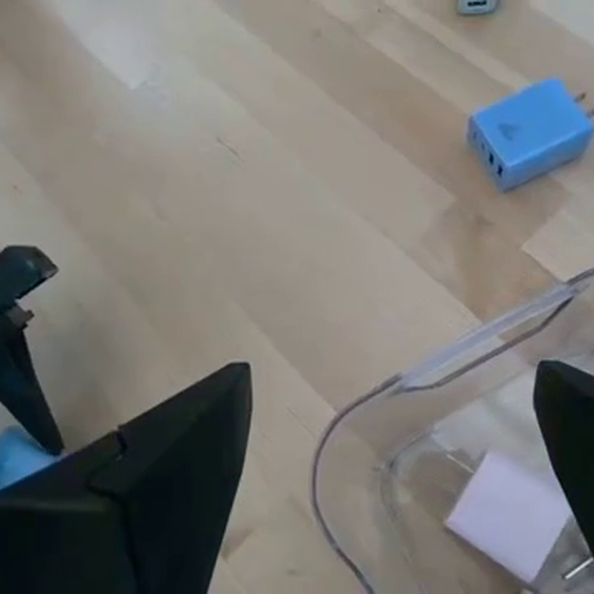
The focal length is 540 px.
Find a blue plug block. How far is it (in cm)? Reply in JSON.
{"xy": [528, 131], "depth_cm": 30.4}
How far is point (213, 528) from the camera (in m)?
0.085
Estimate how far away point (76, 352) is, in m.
0.331
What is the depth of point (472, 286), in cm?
30.7
